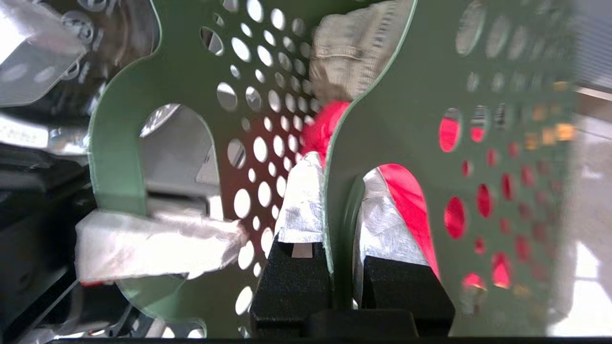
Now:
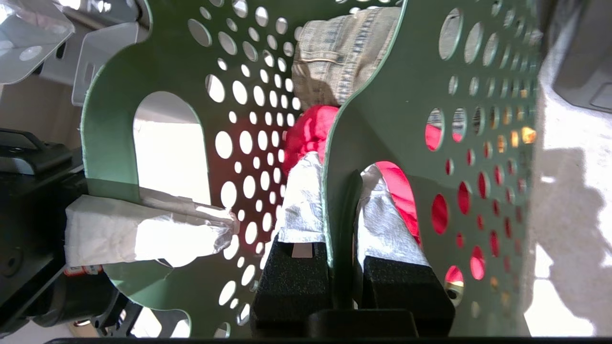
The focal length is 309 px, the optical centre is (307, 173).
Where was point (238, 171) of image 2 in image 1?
[252, 178]
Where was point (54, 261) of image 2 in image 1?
[63, 277]
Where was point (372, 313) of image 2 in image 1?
on the gripper
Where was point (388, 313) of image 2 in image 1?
on the gripper
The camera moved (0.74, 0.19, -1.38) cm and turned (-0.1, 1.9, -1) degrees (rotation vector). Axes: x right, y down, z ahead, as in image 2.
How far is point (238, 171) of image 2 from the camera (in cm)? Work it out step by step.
In image 1: (252, 178)
Lens distortion: small
Corrected for the turn = (252, 178) rotated by (0.1, -1.9, 1) degrees = (241, 176)
Shift in y = 176 − 171 = 5 px, too small to triangulate
Depth ≈ 21.9 cm
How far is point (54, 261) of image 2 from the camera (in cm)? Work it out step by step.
In image 1: (63, 277)
Lens distortion: small
Corrected for the turn = (63, 277) rotated by (0.1, -1.9, 1) degrees = (44, 275)
Shift in y = 275 − 261 = 14 px
Pixels from centre = 275 − 173 = 102 px
Depth = (focal length × move down − pixels from centre × move ahead) ÷ shift = (309 × 0.19 − 102 × (-1.38)) ÷ 14 = (58.71 − (-140.76)) ÷ 14 = 199.47 ÷ 14 = 14.2 cm
